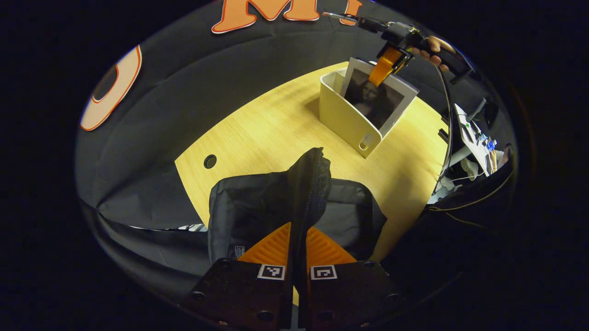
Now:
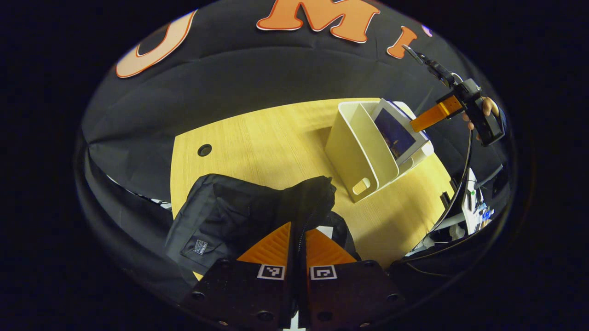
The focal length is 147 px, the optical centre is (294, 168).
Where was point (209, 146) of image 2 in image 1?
[212, 156]
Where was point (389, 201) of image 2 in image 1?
[395, 149]
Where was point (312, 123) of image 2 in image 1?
[298, 100]
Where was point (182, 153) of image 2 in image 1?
[190, 173]
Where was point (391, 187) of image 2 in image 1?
[392, 135]
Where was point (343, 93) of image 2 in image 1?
[314, 66]
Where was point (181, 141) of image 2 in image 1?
[183, 163]
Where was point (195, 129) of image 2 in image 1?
[191, 146]
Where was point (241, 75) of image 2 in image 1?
[214, 79]
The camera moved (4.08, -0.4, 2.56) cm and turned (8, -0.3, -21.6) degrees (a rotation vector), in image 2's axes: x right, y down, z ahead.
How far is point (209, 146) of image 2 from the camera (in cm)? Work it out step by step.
Match in image 1: (212, 156)
Lens distortion: too large to triangulate
Depth ≈ 46.3 cm
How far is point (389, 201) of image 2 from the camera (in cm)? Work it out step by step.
Match in image 1: (395, 149)
Lens distortion: too large to triangulate
Depth ≈ 40.2 cm
